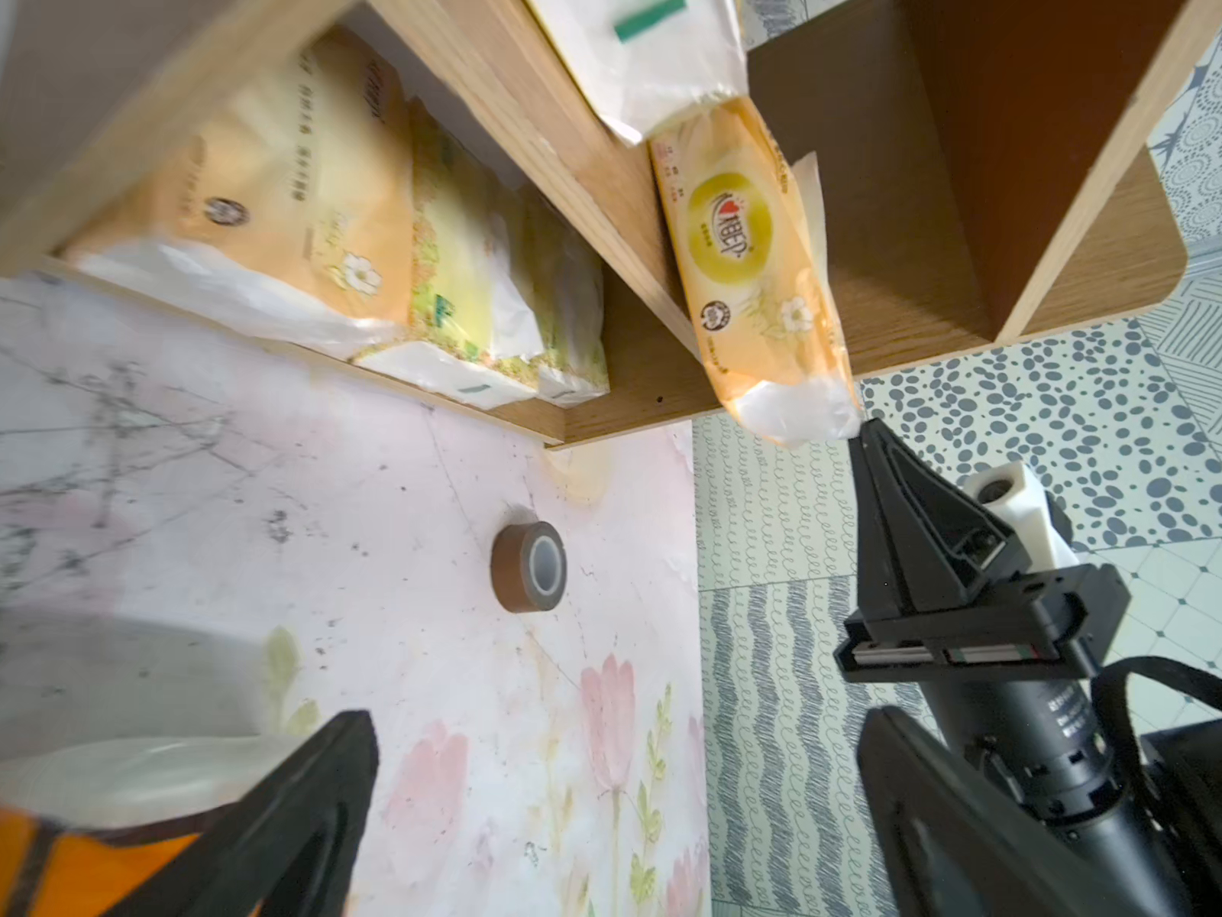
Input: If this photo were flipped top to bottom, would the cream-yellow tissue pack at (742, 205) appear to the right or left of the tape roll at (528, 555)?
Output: right
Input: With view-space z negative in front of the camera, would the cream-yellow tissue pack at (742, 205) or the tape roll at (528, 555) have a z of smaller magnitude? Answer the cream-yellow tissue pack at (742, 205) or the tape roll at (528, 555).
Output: the cream-yellow tissue pack
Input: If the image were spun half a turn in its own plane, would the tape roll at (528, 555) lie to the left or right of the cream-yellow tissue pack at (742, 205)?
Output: right
